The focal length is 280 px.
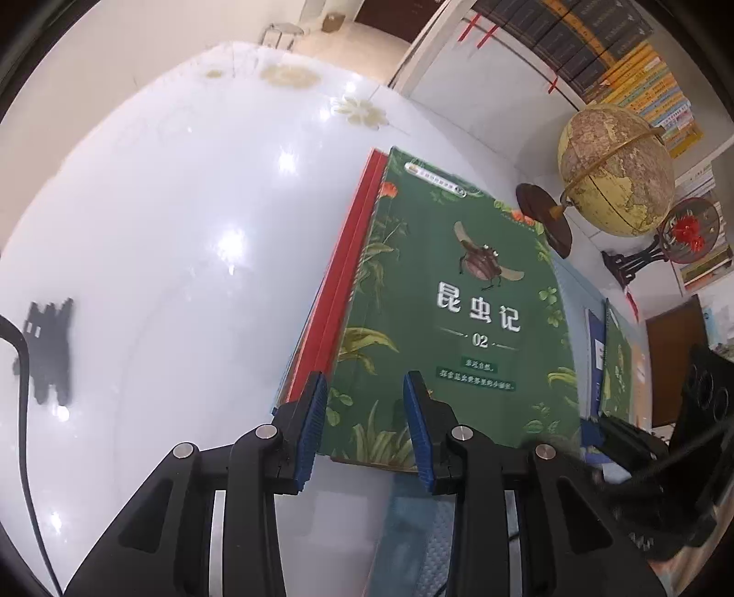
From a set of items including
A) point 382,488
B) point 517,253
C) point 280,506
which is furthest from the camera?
point 517,253

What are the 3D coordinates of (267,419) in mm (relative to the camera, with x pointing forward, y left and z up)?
(149, 56, -66)

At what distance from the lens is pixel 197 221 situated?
0.565 ft

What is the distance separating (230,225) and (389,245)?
4.55 inches

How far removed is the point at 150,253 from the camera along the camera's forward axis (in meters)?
0.152

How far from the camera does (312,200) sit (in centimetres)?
21.4

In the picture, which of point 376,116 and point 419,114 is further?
point 419,114

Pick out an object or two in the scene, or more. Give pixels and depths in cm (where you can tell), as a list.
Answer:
- green insect book [459, 312]: 15.1 cm
- globe [617, 170]
- black stand [639, 261]

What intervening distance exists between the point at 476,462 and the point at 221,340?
150 millimetres

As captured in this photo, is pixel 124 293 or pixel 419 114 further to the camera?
pixel 419 114

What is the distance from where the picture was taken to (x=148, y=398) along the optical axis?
12.5 cm

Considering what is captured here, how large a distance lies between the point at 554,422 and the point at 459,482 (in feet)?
0.400

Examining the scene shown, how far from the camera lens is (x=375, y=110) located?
0.302m

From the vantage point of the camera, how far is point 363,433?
11.4 centimetres

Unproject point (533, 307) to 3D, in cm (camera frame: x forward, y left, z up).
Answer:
(17.0, -11.7, -0.1)

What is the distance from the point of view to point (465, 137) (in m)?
0.366

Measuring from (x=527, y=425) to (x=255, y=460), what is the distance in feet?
0.473

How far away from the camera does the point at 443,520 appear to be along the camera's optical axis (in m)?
0.156
